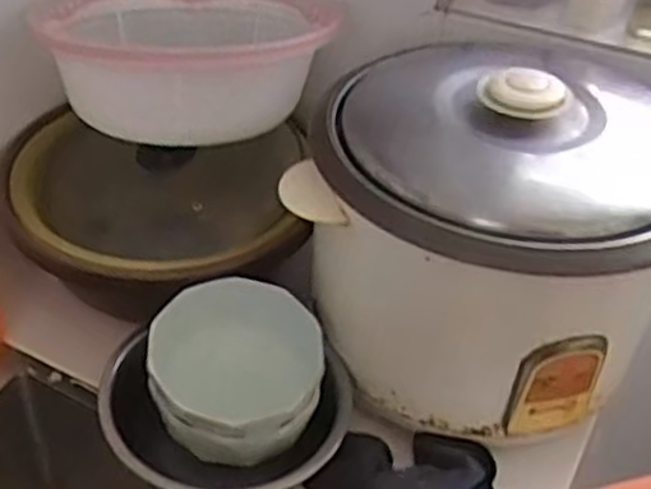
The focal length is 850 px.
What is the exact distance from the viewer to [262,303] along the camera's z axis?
71.2cm

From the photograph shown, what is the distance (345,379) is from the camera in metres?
0.713

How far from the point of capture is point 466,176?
622mm

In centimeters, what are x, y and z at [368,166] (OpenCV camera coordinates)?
(2.9, -5.6, 63.4)

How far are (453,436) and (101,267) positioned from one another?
1.077 feet

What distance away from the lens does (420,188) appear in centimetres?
61.5

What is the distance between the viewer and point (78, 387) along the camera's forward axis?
772 millimetres

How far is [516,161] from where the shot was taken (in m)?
0.624

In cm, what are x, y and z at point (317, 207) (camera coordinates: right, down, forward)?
(-0.8, -2.7, 63.8)

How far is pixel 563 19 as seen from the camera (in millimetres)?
826

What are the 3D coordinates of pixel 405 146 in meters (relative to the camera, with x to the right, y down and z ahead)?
(0.057, -0.072, 0.650)

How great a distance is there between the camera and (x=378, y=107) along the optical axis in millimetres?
687

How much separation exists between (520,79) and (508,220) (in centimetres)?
13.1

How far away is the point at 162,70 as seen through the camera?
0.690 metres

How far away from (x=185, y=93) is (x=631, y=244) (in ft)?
1.183
